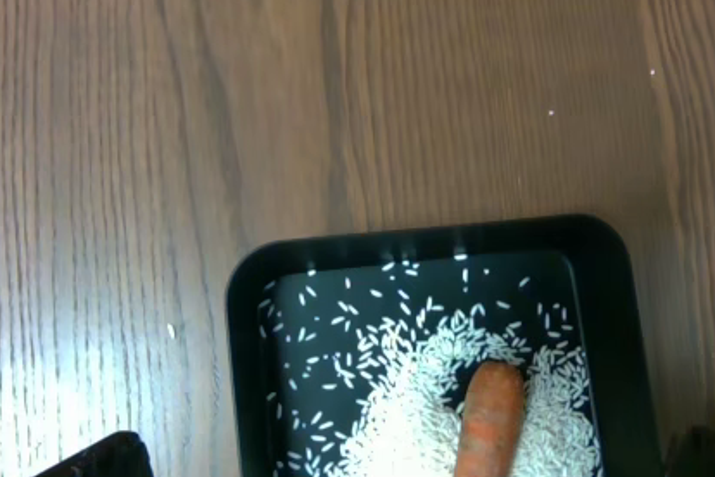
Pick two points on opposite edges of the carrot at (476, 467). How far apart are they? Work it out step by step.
Real size ~ 2.6 cm
Edge pixels: (456, 464), (508, 473)
Size in pixels = sqrt((508 - 456)**2 + (473 - 464)**2) = 53 px
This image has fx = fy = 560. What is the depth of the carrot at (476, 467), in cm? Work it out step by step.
Depth = focal length * real size / size in pixels = 560 * 2.6 / 53 = 27.5 cm
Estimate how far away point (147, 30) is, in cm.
28.4
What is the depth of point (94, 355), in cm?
26.0
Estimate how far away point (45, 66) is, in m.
0.273
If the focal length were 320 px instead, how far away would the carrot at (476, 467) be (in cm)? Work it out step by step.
Depth = focal length * real size / size in pixels = 320 * 2.6 / 53 = 15.7 cm
